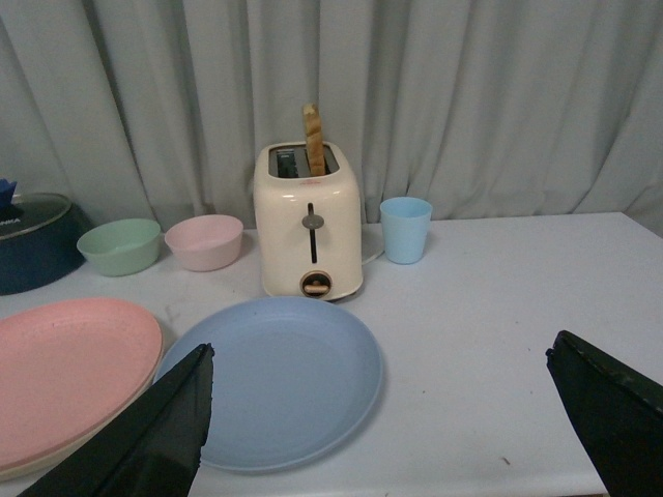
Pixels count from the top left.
Input: depth from camera for the blue plate at <276, 378>
Report lengths in cm.
Output: 43.4
Input: which of point <374, 411> and point <339, 165> does the camera see from farther away
Output: point <339, 165>
Input: What's the camera's distance to point <488, 82> (cm)?
Output: 62.2
Input: Point <502, 309> — depth (cm)?
Output: 53.6
Input: How far is point <189, 415> from where the picture was taken (cm)?
Output: 8.8
Input: If I drew a straight line from point <488, 82> to the blue plate at <276, 378>, how long would it be (cm)?
Output: 52.6
Input: I need to know which is nearer the camera, point <515, 19> or point <190, 382>.
Output: point <190, 382>
